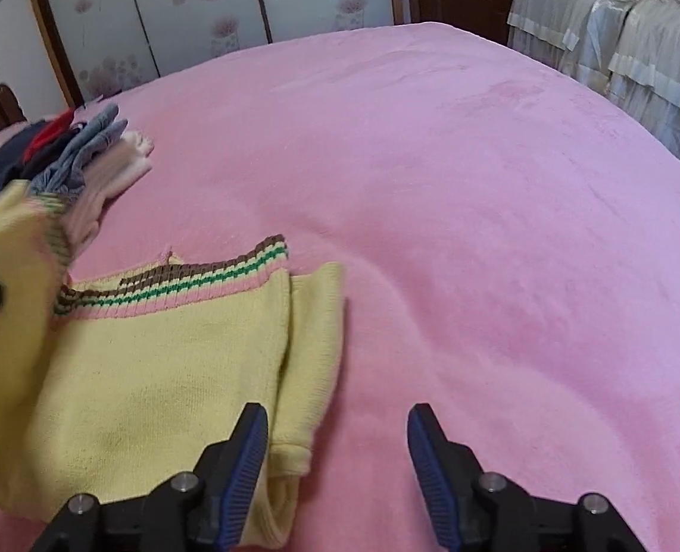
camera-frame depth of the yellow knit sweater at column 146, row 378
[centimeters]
It's 17.9 centimeters away.

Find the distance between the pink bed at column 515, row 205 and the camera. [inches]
Around 10.4 inches.

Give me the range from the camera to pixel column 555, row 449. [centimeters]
13.8 centimeters.

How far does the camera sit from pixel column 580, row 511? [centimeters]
The depth is 5.7 centimeters.

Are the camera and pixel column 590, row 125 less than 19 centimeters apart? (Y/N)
N

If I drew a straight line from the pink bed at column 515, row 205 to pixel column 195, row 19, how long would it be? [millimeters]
It's about 2135 millimeters.

